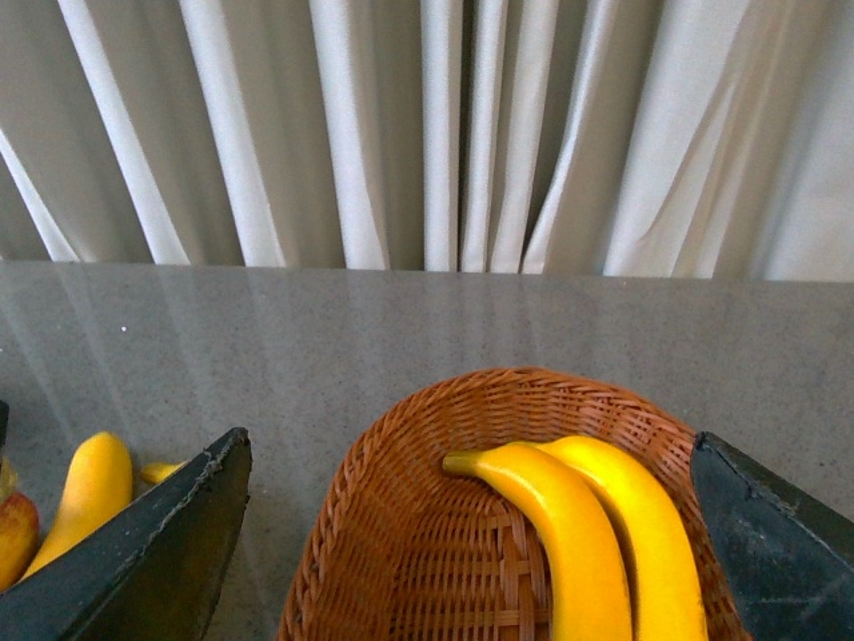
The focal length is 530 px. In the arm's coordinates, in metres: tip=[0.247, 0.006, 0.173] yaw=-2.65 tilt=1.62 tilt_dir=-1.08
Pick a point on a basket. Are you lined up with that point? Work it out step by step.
Basket: at (416, 553)
Going straight down, the gripper lands: below the picture
Gap right in the picture ≈ -0.022 m
Gap up in the picture ≈ 0.148 m
Picture right, in the arm's axes = (cos(yaw), sin(yaw)) = (cos(-2.65), sin(-2.65)) = (-0.882, -0.472)
Picture up, in the arm's axes = (-sin(yaw), cos(yaw)) = (0.472, -0.882)
Move = gap right * picture right + gap up * picture up = -0.022 * (-0.882, -0.472) + 0.148 * (0.472, -0.882) = (0.089, -0.120) m
Goal = tip + move = (0.247, 0.006) + (0.089, -0.120) = (0.336, -0.114) m
Distance to move = sqrt(0.089^2 + (-0.120)^2) = 0.149 m
Lined up (within 0.02 m)? 0.149 >= 0.02, so no
